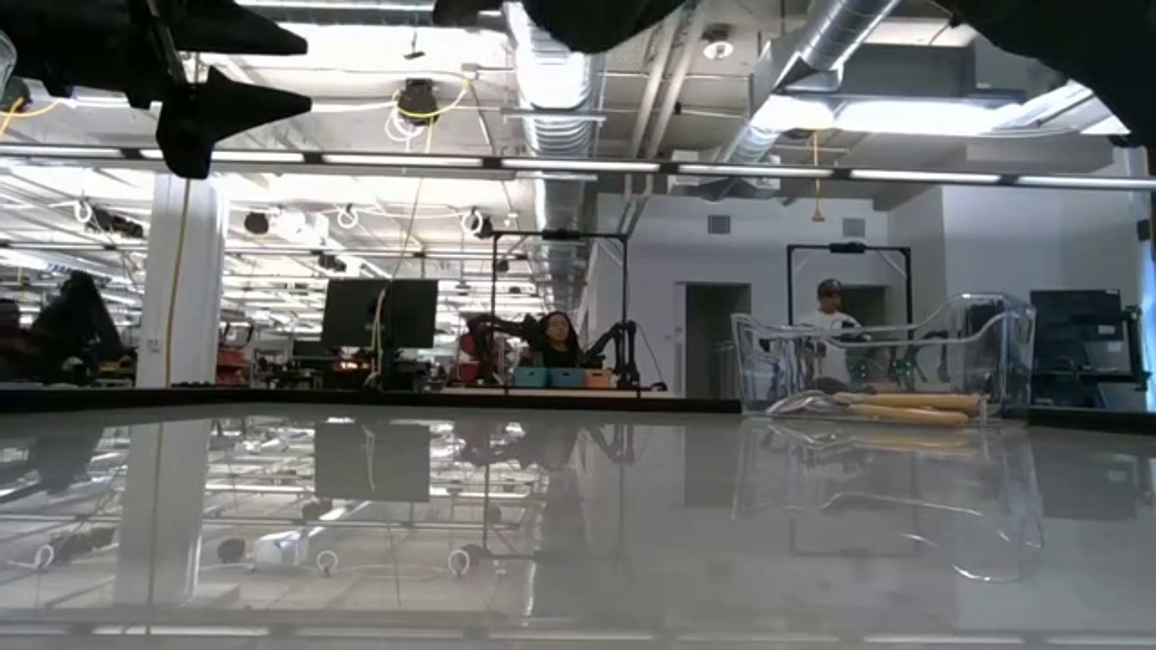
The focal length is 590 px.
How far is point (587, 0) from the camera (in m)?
0.223
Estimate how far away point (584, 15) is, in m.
0.231
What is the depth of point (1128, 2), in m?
0.290
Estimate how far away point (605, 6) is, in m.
0.223
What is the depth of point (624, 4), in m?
0.223
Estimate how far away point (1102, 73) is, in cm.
32.7
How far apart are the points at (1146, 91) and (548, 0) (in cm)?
33.5
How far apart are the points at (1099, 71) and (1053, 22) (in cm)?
4.3
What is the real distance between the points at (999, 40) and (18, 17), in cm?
55.5
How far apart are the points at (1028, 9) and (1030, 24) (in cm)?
1.0
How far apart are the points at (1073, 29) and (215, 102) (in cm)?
52.4
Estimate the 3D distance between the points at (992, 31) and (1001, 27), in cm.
0.5
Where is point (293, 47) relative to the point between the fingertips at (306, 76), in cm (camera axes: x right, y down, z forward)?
0.5, -0.7, -2.8
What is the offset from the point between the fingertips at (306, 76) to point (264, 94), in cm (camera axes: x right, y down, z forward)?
-3.5, 0.8, 1.2
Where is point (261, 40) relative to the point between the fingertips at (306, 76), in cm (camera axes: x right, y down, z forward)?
-1.0, -0.5, -4.1
